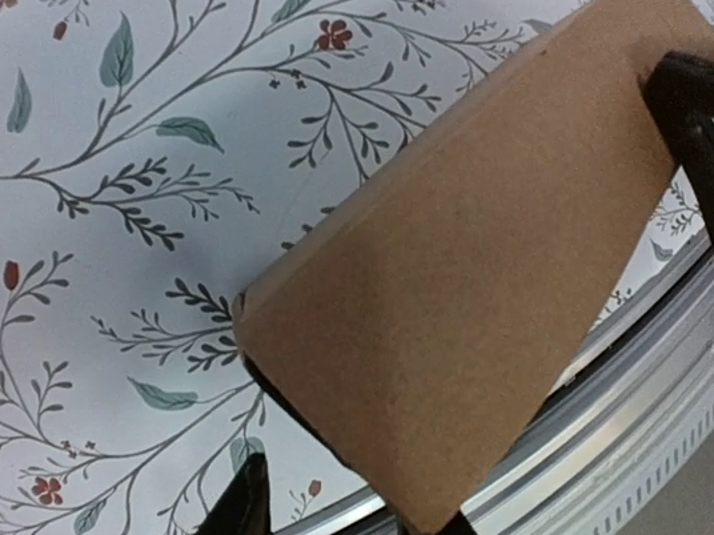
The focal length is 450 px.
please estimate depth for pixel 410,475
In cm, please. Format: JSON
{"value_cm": 8.3}
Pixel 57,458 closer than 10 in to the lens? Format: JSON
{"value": true}
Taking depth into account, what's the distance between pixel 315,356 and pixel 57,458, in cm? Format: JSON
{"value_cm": 14.8}
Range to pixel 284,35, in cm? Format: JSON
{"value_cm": 16.5}
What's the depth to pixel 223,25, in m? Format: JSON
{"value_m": 0.158}
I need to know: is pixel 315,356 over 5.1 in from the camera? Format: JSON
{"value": false}
